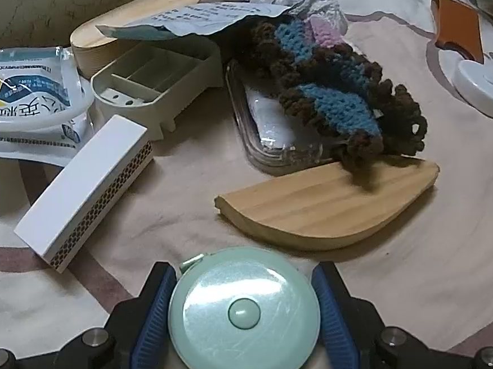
[request] If a vertical line is drawn on the image halfway between the round mint-green tape measure and the white round disc, is the white round disc to its left or right?
a. left
b. right
[reply] b. right
[request] Would someone who claims the soap tray at (154, 79) lies right of the image centre be mistaken?
a. yes
b. no
[reply] a. yes
[request] Which way, left or right, would the round mint-green tape measure travel in the picture if someone kicked it straight at the white round disc?
a. right
b. left
[reply] a. right
